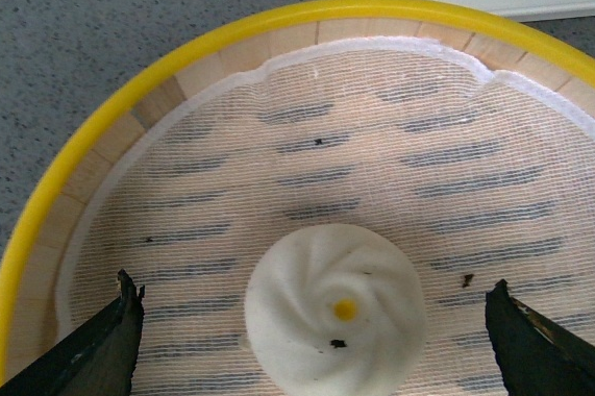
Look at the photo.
The vertical component of the steamer basket at (x=20, y=325)'s offset from the gripper axis, in the wrist image, is 1.6 cm down.
The lateral offset of the steamer basket at (x=20, y=325) from the gripper fingertips is 8.1 cm to the left.
Seen from the camera, the steamer basket at (x=20, y=325) lies at a depth of 11.8 cm.
